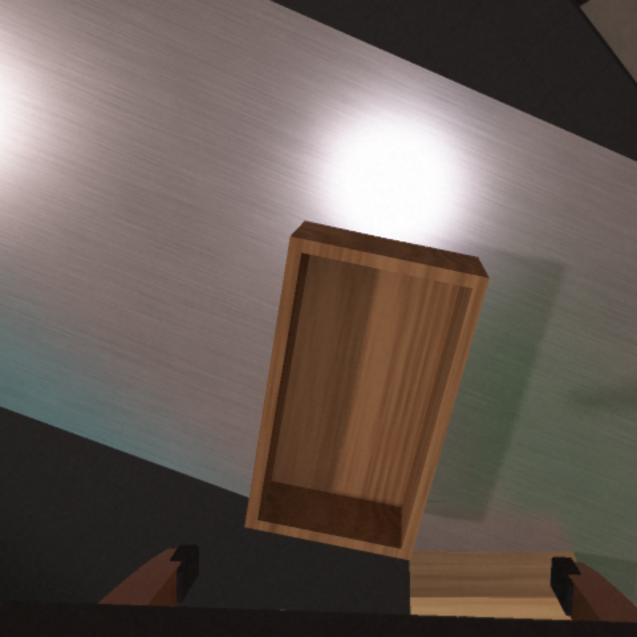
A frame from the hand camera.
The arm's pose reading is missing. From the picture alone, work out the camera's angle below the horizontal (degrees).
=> 69 degrees
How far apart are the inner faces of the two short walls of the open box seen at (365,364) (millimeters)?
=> 137 mm
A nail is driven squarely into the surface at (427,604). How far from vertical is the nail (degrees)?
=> 2 degrees
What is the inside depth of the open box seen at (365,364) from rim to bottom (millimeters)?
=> 32 mm
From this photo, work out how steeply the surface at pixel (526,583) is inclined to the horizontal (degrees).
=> 90 degrees
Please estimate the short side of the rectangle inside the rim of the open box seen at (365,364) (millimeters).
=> 72 mm
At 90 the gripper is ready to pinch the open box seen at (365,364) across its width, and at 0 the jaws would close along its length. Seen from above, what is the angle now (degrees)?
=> 80 degrees
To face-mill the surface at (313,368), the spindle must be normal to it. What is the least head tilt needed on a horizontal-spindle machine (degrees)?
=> 90 degrees
